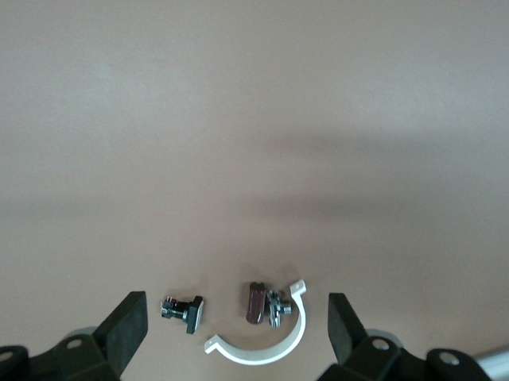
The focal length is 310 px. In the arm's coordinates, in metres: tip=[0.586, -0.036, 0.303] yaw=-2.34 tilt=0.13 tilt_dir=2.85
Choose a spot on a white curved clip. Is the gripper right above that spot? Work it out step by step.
White curved clip: pixel (269, 355)
Spot straight below the gripper: (237, 193)
Offset right in the image ≈ 0.045 m
Offset up in the image ≈ -0.284 m
Image right, in the arm's axes = (cos(yaw), sin(yaw)) = (cos(-2.34), sin(-2.34)) = (-0.696, -0.718)
Image up, in the arm's axes = (-sin(yaw), cos(yaw)) = (0.718, -0.696)
Move = offset right * image right + offset up * image up = 0.045 * (-0.696, -0.718) + (-0.284) * (0.718, -0.696) = (-0.235, 0.165) m
Target = tip + move = (0.586, -0.036) + (-0.235, 0.165) = (0.351, 0.129) m
Length of the move = sqrt((-0.235)^2 + 0.165^2) = 0.287 m
Lined up (within 0.02 m)? 0.287 >= 0.02, so no
